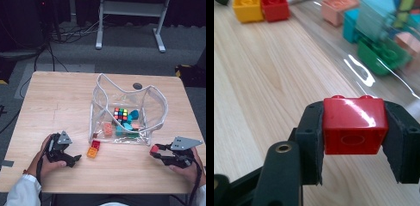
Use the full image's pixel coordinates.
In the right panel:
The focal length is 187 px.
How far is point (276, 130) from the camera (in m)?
0.156
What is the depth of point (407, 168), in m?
0.075
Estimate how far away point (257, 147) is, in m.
0.148
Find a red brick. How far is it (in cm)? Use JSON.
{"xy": [353, 126], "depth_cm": 8.4}
